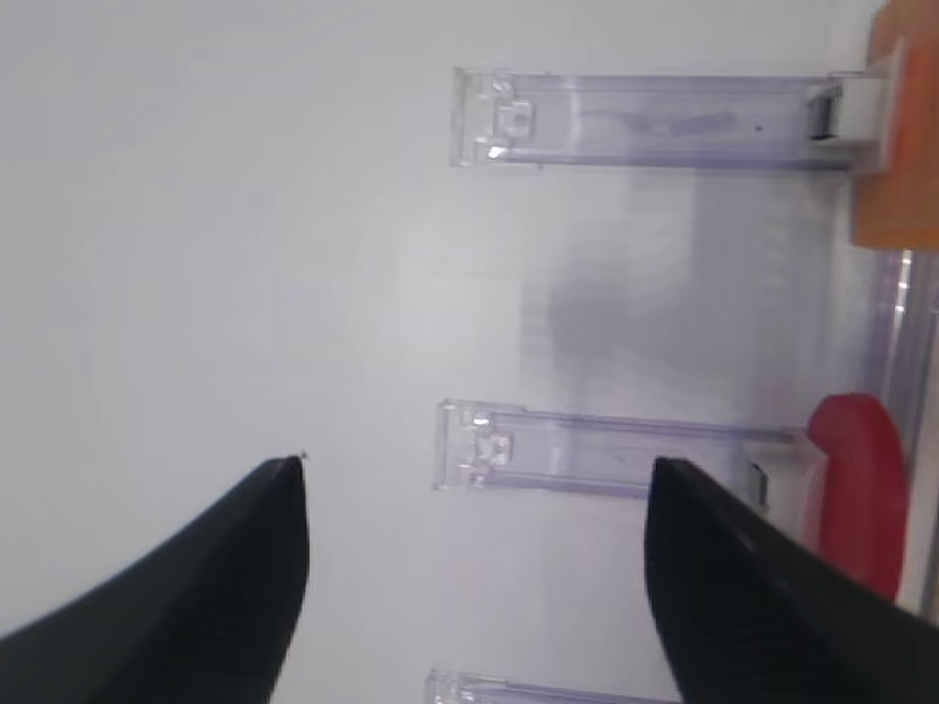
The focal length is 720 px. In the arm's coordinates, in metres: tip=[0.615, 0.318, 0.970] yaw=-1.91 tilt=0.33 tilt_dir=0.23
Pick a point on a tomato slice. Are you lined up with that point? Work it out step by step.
Tomato slice: at (859, 492)
Going straight down, the gripper lands at: (550, 344)
Error right in the picture ≈ 0.100 m
Error up in the picture ≈ -0.037 m
Picture right, in the arm's axes = (cos(yaw), sin(yaw)) = (cos(-1.91), sin(-1.91)) = (-0.333, -0.943)
Picture up, in the arm's axes = (-sin(yaw), cos(yaw)) = (0.943, -0.333)
Move = error right × picture right + error up × picture up = 0.100 × (-0.333, -0.943) + (-0.037) × (0.943, -0.333) = (-0.068, -0.082) m
Goal = tip + move = (0.615, 0.318) + (-0.068, -0.082) = (0.547, 0.236) m
Length of the move = √((-0.068)² + (-0.082)²) = 0.107 m
Lined up (within 0.02 m)? 0.107 ≥ 0.02, so no
